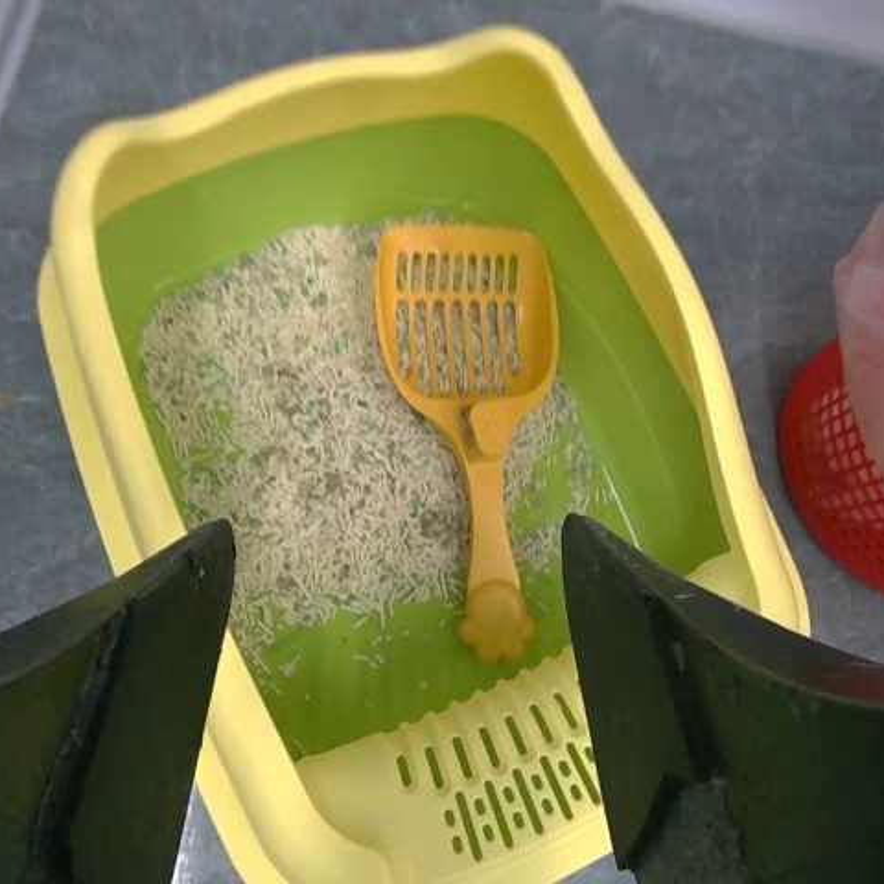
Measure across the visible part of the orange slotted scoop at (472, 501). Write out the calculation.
Real size: about 24.2 cm
Edges: (463, 225), (478, 657)
Apparent size = sqrt((478 - 463)^2 + (657 - 225)^2) = 432 px
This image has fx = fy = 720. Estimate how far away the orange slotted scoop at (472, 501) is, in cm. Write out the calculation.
Distance = focal length * real size / apparent size = 720 * 24.2 / 432 = 40.3 cm
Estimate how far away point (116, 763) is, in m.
0.088
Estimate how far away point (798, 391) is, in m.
0.441
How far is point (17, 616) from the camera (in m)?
0.361
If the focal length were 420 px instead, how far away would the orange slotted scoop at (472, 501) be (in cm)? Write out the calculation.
Distance = focal length * real size / apparent size = 420 * 24.2 / 432 = 23.5 cm
